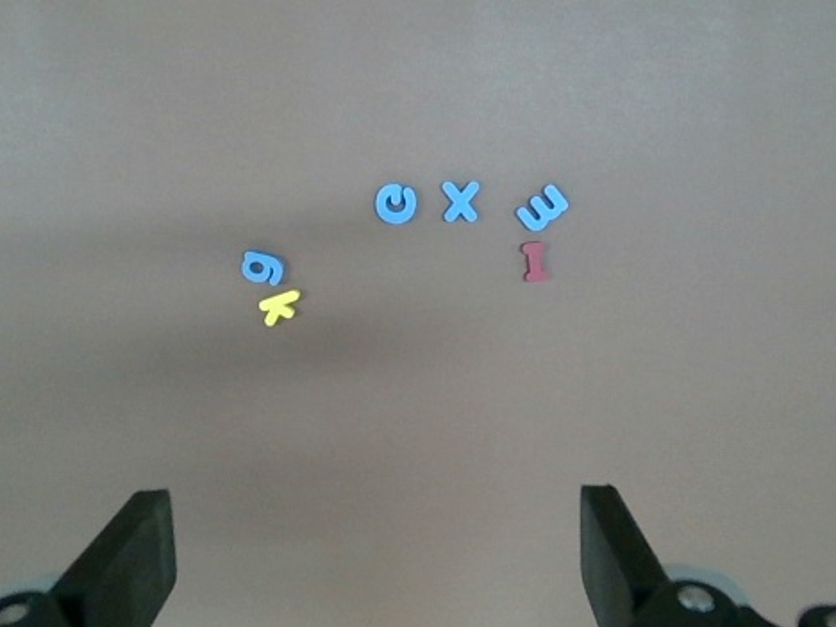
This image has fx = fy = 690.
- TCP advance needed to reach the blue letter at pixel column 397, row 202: 39.3 centimetres
